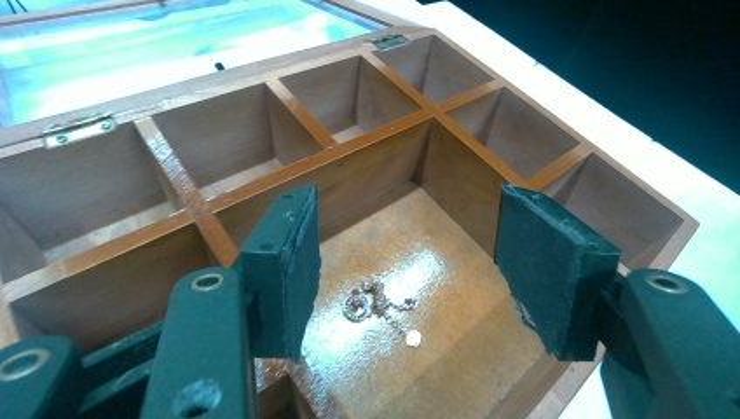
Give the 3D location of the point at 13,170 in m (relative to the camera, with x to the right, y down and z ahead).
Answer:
(-0.140, -0.016, 0.147)

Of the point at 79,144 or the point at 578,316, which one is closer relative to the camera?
the point at 578,316

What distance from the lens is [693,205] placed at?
275 millimetres

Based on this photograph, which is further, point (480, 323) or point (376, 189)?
point (376, 189)

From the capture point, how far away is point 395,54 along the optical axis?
0.800ft

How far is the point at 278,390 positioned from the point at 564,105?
326mm

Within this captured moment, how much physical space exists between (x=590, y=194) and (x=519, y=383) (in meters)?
0.115

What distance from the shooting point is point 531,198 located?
9.3 centimetres

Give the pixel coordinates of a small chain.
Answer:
[377, 306]

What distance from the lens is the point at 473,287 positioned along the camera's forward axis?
0.198 meters

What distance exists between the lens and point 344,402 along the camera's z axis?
15.5cm

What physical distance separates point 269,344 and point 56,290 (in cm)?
9.2

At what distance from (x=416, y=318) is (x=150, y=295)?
4.56 inches

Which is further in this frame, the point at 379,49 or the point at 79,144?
the point at 379,49

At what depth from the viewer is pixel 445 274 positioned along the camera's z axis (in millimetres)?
200

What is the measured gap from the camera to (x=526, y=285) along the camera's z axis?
0.303 feet

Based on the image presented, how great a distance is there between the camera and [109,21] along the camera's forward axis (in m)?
0.290

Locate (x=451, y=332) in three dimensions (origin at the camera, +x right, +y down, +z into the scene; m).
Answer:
(0.039, 0.059, 0.181)
